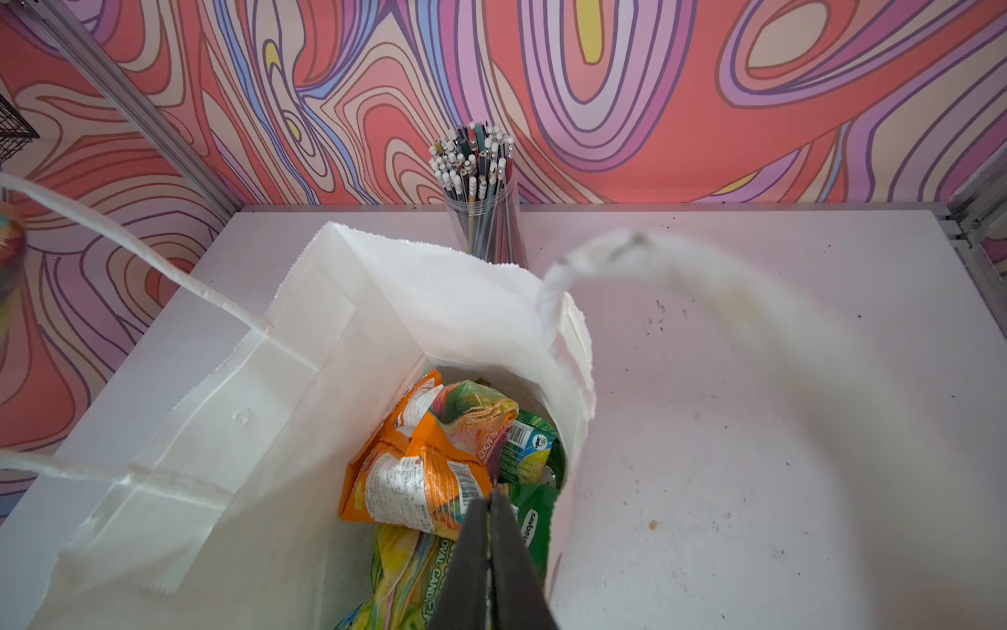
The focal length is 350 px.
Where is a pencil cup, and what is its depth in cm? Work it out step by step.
Pixel: (484, 221)
Edge pixels: (455, 229), (518, 222)
Size in pixels = √((518 − 455)² + (229 − 222)²) = 63 px
Actual size ≈ 7.7 cm
Distance = focal length × actual size ÷ size in pixels = 350 × 7.7 ÷ 63 = 42.8 cm
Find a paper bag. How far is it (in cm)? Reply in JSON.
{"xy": [180, 543], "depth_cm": 17.2}
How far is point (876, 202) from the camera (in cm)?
45.8
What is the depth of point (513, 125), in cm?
50.2
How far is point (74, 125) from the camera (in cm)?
54.9
